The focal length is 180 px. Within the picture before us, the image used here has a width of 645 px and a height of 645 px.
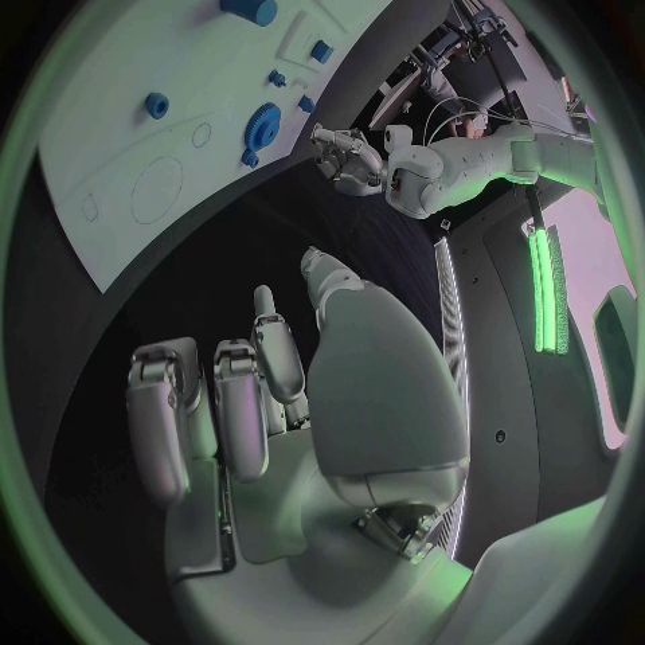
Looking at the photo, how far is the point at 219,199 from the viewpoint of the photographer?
278mm

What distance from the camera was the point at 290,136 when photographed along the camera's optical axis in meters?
0.279

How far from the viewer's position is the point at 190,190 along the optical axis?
0.165 m

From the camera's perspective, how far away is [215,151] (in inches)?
6.19

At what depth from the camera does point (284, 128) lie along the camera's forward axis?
0.239m

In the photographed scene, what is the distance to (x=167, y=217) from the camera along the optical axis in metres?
0.157

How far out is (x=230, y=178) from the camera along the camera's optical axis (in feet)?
0.736

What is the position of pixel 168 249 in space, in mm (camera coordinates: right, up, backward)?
(-224, 89, -211)

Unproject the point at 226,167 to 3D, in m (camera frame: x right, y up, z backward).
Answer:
(-0.125, 0.172, -0.198)

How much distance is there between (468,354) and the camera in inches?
52.55

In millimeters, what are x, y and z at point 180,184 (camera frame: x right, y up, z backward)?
(-152, 123, -145)

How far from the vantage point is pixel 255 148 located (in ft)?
0.660
